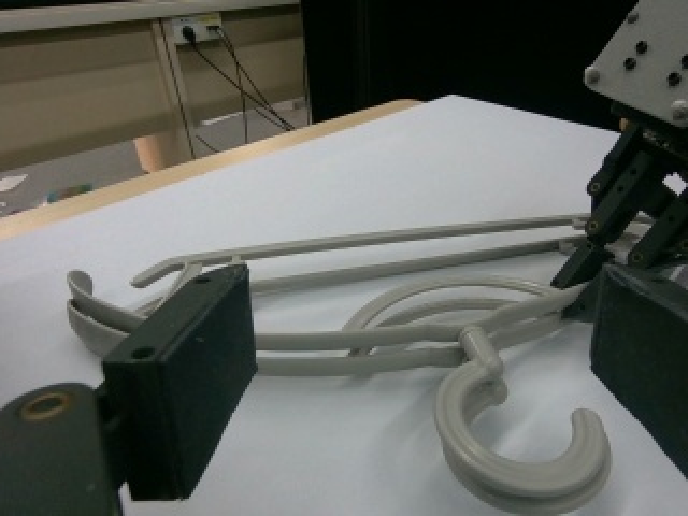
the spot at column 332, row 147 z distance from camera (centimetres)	53.0
